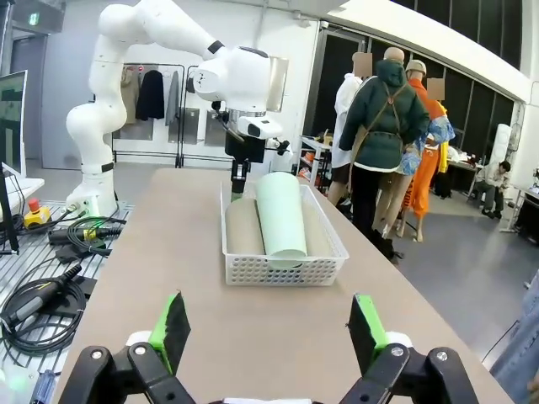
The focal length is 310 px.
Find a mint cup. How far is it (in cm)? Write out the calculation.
Position in the image: (280, 215)
Opposite edges: (259, 216), (301, 212)
Apparent size = √((301 - 259)² + (216 - 212)²) = 42 px
Physical size ≈ 7.5 cm
Depth = focal length · physical size / apparent size = 310 · 7.5 / 42 = 55.4 cm
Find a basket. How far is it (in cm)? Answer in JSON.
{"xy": [282, 268], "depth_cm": 49.3}
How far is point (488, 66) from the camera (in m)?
3.692
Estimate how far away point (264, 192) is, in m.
0.542
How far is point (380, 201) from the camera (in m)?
2.431
